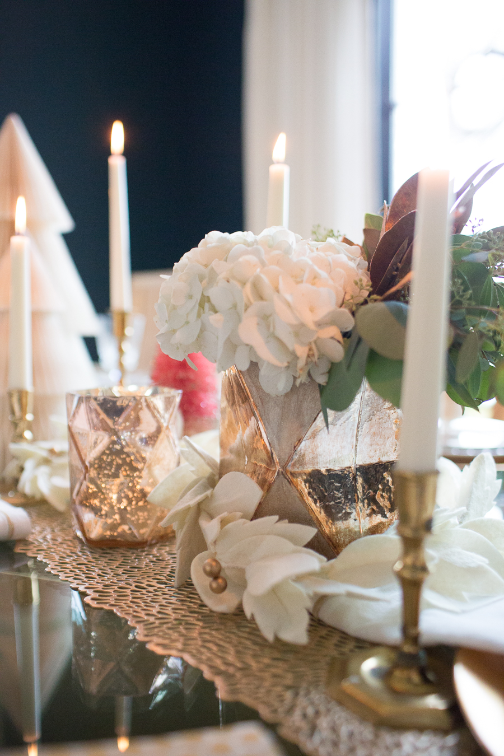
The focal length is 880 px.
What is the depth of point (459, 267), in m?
0.61
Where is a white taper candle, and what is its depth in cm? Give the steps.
Position in the image: (425, 327)
Edges: (416, 470), (434, 171)
Size in the image = sqrt((434 - 416)^2 + (470 - 171)^2) = 300 px
Real size: about 16.2 cm
Distance = focal length * real size / size in the image = 880 * 16.2 / 300 = 47.5 cm
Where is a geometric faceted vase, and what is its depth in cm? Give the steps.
Position in the image: (313, 457)
Edges: (222, 395), (395, 512)
Size in the image = sqrt((395 - 222)^2 + (512 - 395)^2) = 209 px
Real size: about 15.0 cm
Distance = focal length * real size / size in the image = 880 * 15.0 / 209 = 63.2 cm
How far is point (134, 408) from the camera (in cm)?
73.9
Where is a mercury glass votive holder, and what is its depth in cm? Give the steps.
Position in the image: (121, 462)
Edges: (112, 545), (127, 388)
Size in the image = sqrt((127 - 112)^2 + (545 - 388)^2) = 158 px
Real size: about 13.3 cm
Distance = focal length * real size / size in the image = 880 * 13.3 / 158 = 74.1 cm
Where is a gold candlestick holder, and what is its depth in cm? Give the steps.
Position in the image: (409, 665)
Edges: (393, 727), (418, 472)
Size in the image = sqrt((418 - 393)^2 + (727 - 472)^2) = 256 px
Real size: about 14.2 cm
Distance = focal length * real size / size in the image = 880 * 14.2 / 256 = 48.8 cm
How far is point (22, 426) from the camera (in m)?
0.95
